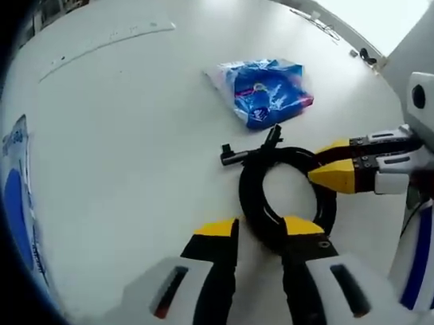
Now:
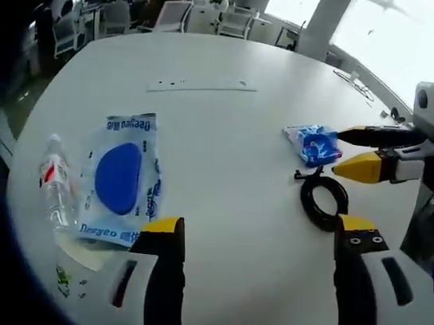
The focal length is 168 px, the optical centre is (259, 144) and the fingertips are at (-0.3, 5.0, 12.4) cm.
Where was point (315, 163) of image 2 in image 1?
[265, 122]
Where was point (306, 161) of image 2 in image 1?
[247, 120]
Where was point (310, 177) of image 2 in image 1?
[254, 154]
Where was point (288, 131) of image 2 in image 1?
[212, 71]
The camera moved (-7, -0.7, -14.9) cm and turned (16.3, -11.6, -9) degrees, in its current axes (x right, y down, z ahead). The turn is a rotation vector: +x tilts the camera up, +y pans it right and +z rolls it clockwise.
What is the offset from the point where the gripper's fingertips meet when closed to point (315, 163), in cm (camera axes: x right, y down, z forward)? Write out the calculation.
Same point in image 1: (265, 122)
Lens distortion: too large to triangulate
Depth by eye ≈ 32.2 cm
Right of the camera ≈ 11.3 cm
Down from the camera ≈ 3.8 cm
Offset = (right, down, depth) - fingertips = (11.3, 3.8, 32.2) - (-0.3, 5.0, 12.4) = (11.6, -1.2, 19.8) cm
Between the fingers? no
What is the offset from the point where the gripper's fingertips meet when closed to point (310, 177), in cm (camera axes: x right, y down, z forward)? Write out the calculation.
Same point in image 1: (254, 154)
Lens distortion: small
With the camera's turn undone = (254, 154) rotated by (-16.3, 11.6, 9) degrees = (284, 206)
Disparity in y = 206 - 177 = 29 px
Pixels from centre = 206 - 144 = 62 px
Depth = (focal length × move down - pixels from centre × move ahead) / disparity = (168 × (-0.7) - 62 × (-14.9)) / 29 = (-117.6 - (-923.8)) / 29 = 806.2 / 29 = 27.8 cm
Right of the camera ≈ 8.8 cm
Down from the camera ≈ 5.6 cm
Offset = (right, down, depth) - fingertips = (8.8, 5.6, 27.8) - (-0.3, 5.0, 12.4) = (9.1, 0.6, 15.4) cm
Between the fingers? no
